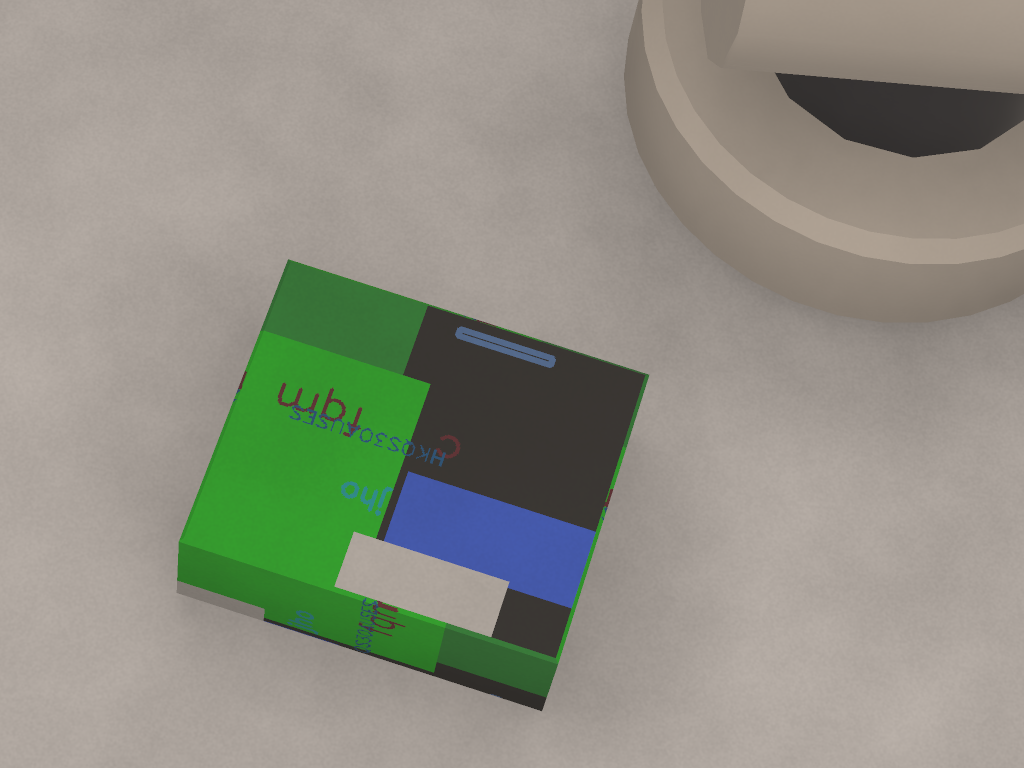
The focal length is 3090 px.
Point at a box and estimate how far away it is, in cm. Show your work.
Location: (410, 484)
Edges: (225, 423), (595, 543)
Size in the image = √((595 − 225)² + (543 − 423)²) = 389 px
Actual size ≈ 7.9 cm
Distance from the camera = focal length × actual size / size in the image = 3090 × 7.9 / 389 = 62.8 cm
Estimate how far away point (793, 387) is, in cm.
68.2
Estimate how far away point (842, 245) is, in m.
0.663
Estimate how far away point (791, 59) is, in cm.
62.3
